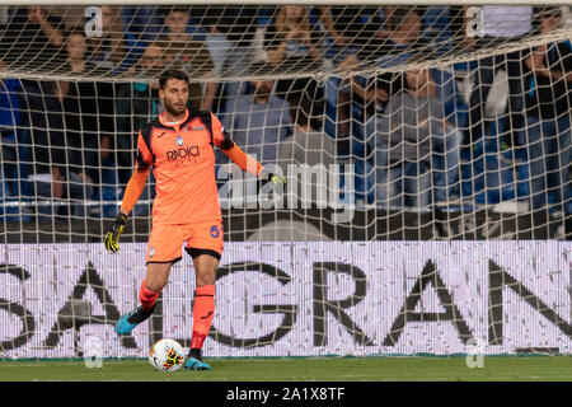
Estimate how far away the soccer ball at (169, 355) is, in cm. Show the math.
Edge pixels: (148, 355), (186, 355)
True size: about 21.6 cm
Size in pixels = 186 - 148 = 38 px
Focal length: about 2140 px
Distance = focal length * true size / size in pixels = 2140 * 21.6 / 38 = 1216.4 cm
